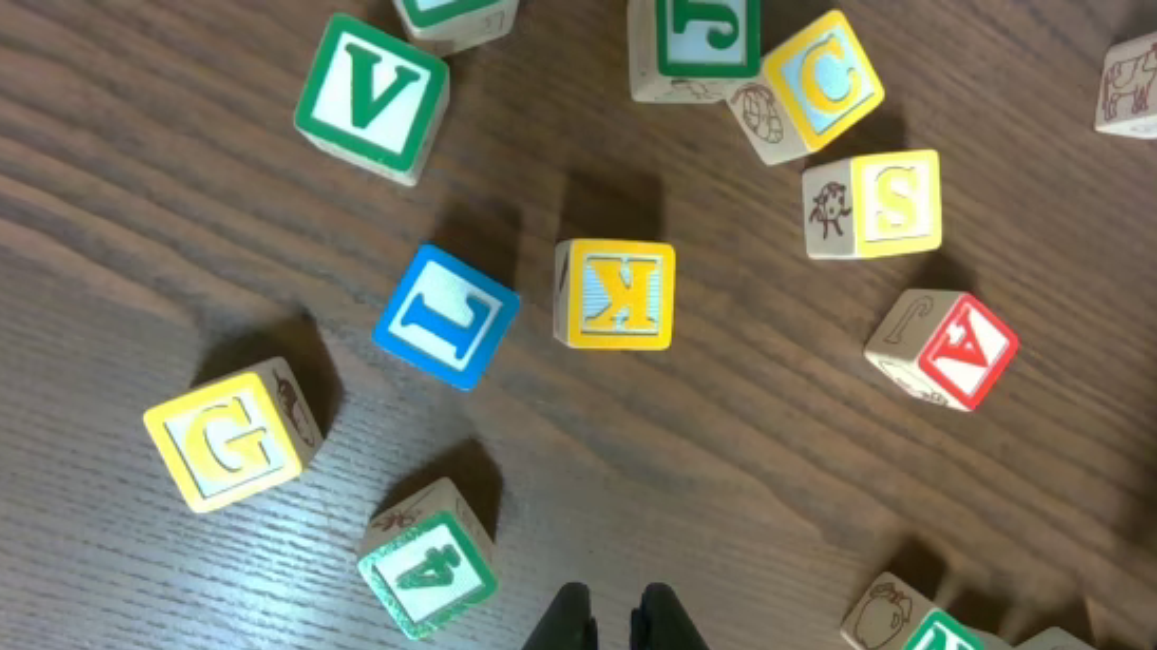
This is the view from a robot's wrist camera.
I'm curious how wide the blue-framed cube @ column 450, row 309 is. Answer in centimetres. Best guess: 3.0 centimetres.
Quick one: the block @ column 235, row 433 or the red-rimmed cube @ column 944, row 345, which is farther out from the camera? The red-rimmed cube is the more distant one.
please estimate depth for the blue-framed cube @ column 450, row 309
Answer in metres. Its depth is about 0.182 metres.
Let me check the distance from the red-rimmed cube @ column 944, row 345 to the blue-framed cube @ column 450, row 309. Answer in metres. Close to 0.153 metres.
